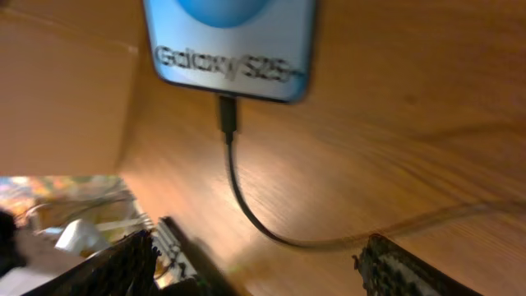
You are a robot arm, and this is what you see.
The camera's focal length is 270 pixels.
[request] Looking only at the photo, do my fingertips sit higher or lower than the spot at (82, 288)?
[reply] higher
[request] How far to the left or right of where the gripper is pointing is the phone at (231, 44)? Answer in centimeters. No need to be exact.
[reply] 1 left
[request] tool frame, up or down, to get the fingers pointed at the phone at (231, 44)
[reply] up
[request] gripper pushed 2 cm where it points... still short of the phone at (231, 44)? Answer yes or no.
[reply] yes
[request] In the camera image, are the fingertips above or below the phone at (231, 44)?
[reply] below
